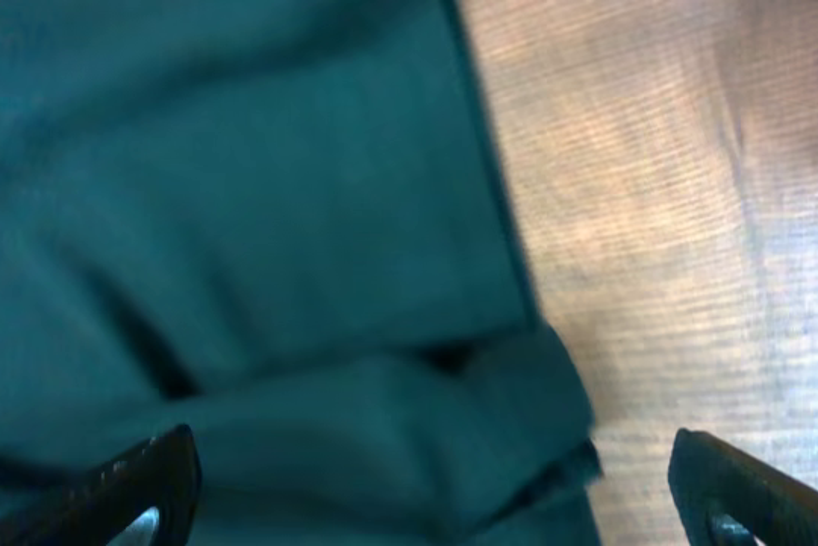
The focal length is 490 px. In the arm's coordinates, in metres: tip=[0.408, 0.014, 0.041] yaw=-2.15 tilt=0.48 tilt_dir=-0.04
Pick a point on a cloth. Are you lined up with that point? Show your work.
Cloth: at (246, 275)
Where the gripper would land: (491, 386)
Error right in the image ≈ -0.087 m
Error up in the image ≈ 0.033 m
Image right, in the arm's axes = (cos(yaw), sin(yaw)) = (cos(-2.15), sin(-2.15)) = (-0.547, -0.837)
Image up, in the arm's axes = (-sin(yaw), cos(yaw)) = (0.837, -0.547)
Move = error right × image right + error up × image up = -0.087 × (-0.547, -0.837) + 0.033 × (0.837, -0.547) = (0.075, 0.055) m
New position = tip + move = (0.408, 0.014) + (0.075, 0.055) = (0.483, 0.069) m
Distance to move = √(0.075² + 0.055²) = 0.093 m
Lined up (within 0.02 m)? 0.093 ≥ 0.02, so no
